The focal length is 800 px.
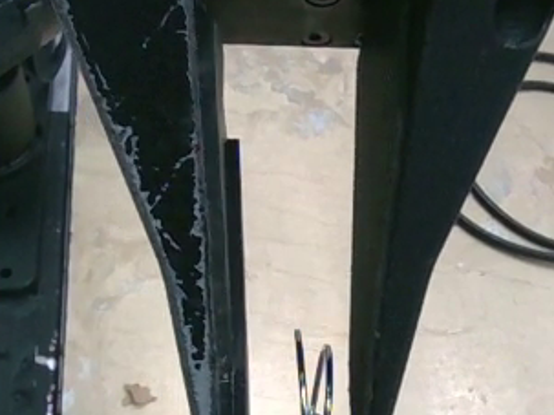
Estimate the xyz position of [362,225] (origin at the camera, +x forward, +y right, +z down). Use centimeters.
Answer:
(12.4, 1.4, 0.3)

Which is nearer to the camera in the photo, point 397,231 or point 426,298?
point 397,231

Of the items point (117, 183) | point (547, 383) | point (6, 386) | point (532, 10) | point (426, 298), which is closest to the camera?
point (532, 10)

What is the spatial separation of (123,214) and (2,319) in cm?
9.0

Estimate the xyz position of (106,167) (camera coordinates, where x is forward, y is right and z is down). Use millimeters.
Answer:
(481, -100, -22)

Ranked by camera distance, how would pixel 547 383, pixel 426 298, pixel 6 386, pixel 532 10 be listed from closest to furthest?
pixel 532 10 → pixel 6 386 → pixel 547 383 → pixel 426 298

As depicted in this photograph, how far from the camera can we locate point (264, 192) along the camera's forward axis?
0.479 metres

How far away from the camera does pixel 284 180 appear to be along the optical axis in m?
0.487

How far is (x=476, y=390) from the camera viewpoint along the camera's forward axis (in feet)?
1.341

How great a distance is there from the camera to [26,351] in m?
0.402

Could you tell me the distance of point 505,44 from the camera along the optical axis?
9.6cm

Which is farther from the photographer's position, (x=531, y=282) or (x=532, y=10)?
(x=531, y=282)

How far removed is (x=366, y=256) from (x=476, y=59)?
37mm

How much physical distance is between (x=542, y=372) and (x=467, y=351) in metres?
0.042

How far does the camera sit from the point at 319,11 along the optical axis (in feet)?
0.463

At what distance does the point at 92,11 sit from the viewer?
0.094 m

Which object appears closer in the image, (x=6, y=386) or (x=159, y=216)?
(x=159, y=216)

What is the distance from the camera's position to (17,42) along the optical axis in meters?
0.383

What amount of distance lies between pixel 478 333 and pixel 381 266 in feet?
1.109

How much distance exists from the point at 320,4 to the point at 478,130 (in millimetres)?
48

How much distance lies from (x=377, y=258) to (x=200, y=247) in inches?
1.01

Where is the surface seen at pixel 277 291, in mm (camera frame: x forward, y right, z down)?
(438, 1, 47)

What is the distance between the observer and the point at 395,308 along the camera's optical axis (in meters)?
0.115
